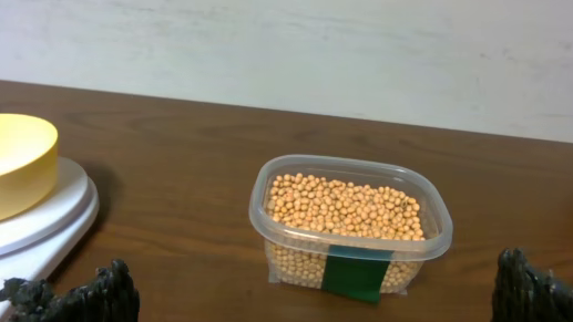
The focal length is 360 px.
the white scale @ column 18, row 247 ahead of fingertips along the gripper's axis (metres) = 0.14
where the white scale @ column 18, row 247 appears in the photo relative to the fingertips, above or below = above
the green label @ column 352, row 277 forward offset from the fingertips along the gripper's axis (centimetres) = 15
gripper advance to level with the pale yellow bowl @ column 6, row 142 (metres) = 0.23
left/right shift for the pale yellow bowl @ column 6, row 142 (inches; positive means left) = 11
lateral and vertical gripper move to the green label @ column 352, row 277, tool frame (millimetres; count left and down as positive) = [-34, 120]
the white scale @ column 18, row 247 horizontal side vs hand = left
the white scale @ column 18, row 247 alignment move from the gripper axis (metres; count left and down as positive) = [0.22, 0.09]
